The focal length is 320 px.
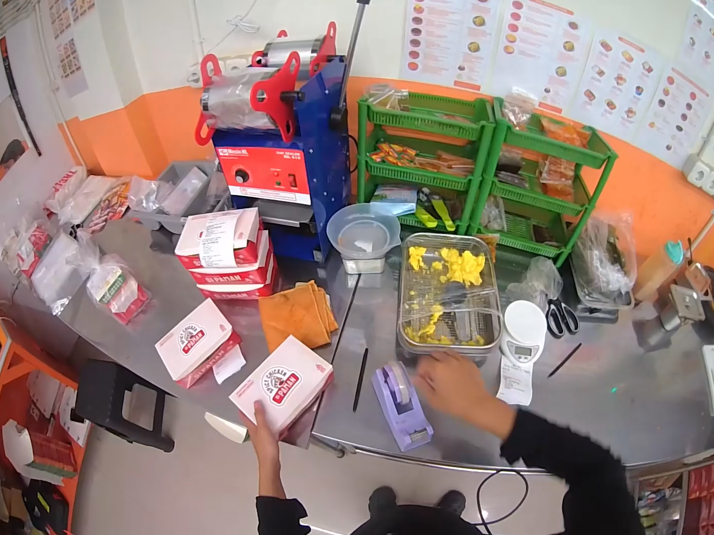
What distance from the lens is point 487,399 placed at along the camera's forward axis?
1.184ft

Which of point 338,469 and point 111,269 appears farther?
point 338,469

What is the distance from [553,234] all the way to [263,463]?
93.6 cm

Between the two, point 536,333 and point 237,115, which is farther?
point 536,333

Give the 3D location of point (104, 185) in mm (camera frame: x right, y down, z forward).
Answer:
(-1222, -392, 1108)

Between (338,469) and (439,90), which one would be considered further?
(338,469)

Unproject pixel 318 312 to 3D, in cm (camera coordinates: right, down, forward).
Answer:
(-8.1, 9.5, 66.2)

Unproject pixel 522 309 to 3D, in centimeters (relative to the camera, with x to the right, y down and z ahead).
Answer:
(35.9, 9.3, 61.5)

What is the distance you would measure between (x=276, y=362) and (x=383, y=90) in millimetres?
617

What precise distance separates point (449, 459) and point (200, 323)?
2.120ft

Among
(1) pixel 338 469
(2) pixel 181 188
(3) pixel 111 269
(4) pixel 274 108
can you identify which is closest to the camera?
(4) pixel 274 108

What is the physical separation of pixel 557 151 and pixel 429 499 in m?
1.35

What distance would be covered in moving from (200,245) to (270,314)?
215 mm

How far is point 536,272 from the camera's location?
680 mm

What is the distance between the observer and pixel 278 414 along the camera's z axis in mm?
494

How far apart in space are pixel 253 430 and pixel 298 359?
15.9cm

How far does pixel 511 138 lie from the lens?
22.67 inches

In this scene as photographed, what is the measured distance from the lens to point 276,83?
41.2 cm

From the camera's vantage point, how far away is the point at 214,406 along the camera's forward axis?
4.023 ft

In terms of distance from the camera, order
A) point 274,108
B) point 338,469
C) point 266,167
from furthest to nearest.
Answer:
point 338,469
point 266,167
point 274,108

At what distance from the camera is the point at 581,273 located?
2.193ft

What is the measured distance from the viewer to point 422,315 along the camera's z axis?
0.67 metres

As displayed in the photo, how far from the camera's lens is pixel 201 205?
0.85 metres
